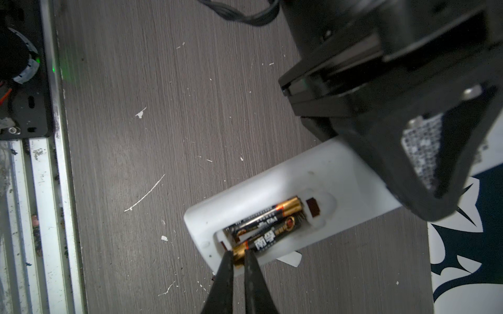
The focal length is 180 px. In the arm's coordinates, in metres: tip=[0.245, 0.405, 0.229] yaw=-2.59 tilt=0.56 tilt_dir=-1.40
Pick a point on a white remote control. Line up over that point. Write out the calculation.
White remote control: pixel (271, 185)
Where the gripper would land: (237, 257)
Error right in the picture ≈ 0.017 m
Error up in the picture ≈ 0.038 m
Picture right, in the arm's axes = (cos(yaw), sin(yaw)) = (cos(-2.59), sin(-2.59)) = (-0.852, -0.524)
Picture up, in the arm's axes = (-sin(yaw), cos(yaw)) = (0.524, -0.852)
Move = error right × picture right + error up × picture up = 0.017 × (-0.852, -0.524) + 0.038 × (0.524, -0.852) = (0.005, -0.041) m
Target = tip + move = (0.245, 0.405) + (0.005, -0.041) = (0.250, 0.364) m
Distance to move = √(0.005² + (-0.041)²) = 0.041 m
Lined up to begin with (within 0.02 m)? 0.041 ≥ 0.02, so no
